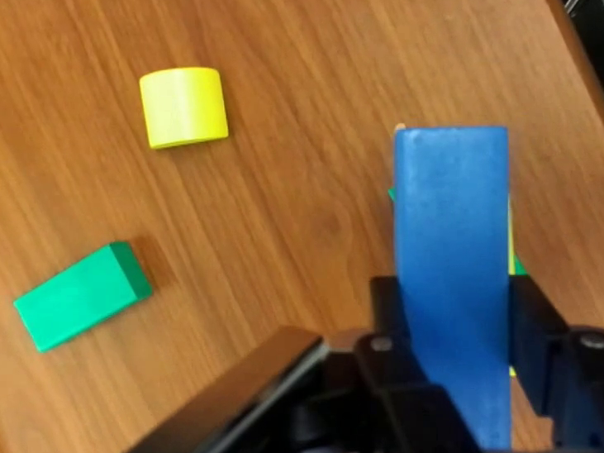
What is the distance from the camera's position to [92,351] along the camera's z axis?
12.57 inches

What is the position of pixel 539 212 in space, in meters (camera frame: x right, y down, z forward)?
(0.104, -0.006, 0.258)

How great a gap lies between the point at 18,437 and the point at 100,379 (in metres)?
0.062

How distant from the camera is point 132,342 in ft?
1.027

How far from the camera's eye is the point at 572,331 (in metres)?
0.128

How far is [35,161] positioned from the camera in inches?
12.61

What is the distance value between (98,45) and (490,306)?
0.779 feet

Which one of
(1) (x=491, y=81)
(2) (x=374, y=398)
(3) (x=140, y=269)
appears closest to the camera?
(2) (x=374, y=398)

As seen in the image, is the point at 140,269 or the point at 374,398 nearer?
the point at 374,398

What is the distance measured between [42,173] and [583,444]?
0.948 feet

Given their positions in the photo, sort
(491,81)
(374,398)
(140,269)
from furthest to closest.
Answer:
1. (140,269)
2. (491,81)
3. (374,398)

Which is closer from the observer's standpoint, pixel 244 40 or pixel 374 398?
pixel 374 398

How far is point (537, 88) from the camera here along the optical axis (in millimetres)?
255

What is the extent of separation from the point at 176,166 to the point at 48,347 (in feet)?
0.358

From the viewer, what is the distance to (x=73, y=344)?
0.322 m

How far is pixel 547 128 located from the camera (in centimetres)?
25.5

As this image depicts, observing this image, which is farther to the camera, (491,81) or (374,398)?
(491,81)

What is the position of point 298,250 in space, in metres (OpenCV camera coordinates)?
(-0.001, 0.011, 0.288)

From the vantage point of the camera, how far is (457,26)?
26.4 centimetres

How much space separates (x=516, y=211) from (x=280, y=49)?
131mm

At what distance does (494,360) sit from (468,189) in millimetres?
48

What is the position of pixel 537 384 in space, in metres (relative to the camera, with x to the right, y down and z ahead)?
(0.055, 0.037, 0.137)

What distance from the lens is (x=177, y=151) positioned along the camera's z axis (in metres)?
0.301
